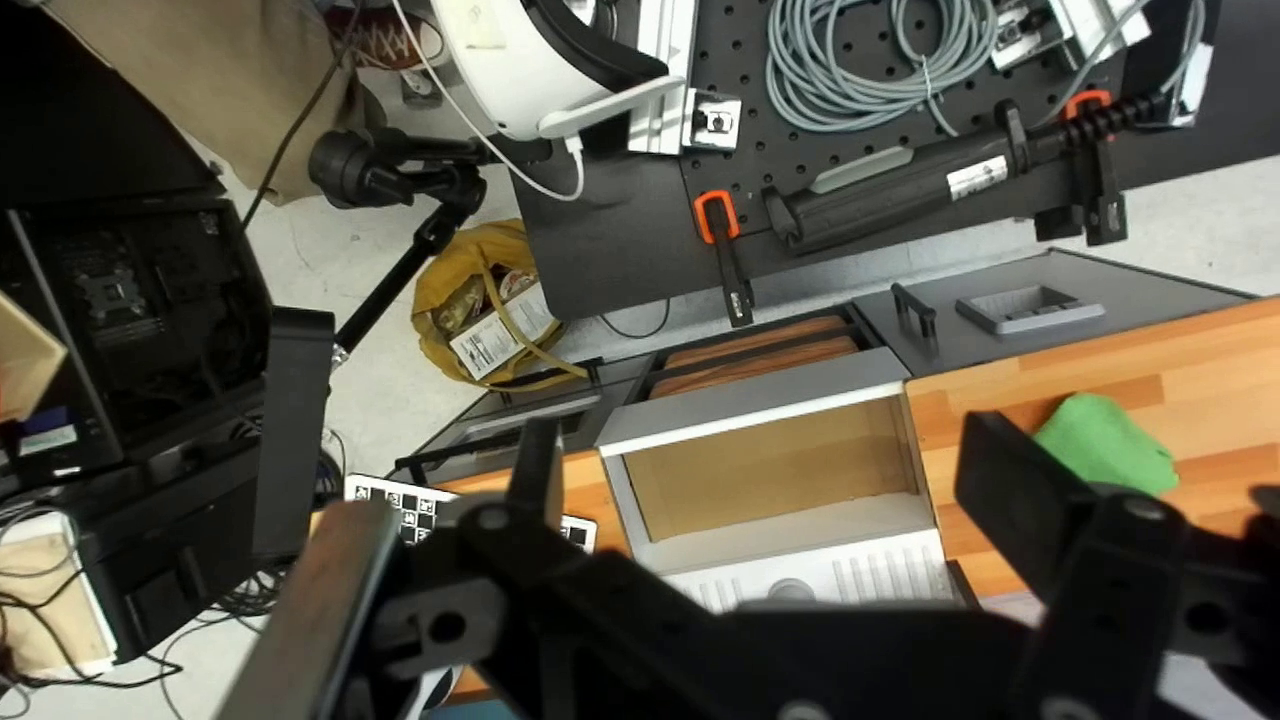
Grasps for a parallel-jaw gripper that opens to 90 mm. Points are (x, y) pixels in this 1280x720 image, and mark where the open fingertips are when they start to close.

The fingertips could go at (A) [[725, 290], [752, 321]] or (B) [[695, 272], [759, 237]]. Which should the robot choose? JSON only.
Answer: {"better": "B", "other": "finger_hits_object"}

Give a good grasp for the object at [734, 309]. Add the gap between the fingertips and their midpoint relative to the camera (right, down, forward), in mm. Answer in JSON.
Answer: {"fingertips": [[706, 263], [749, 251]], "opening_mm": 37, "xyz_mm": [75, -87, 618]}

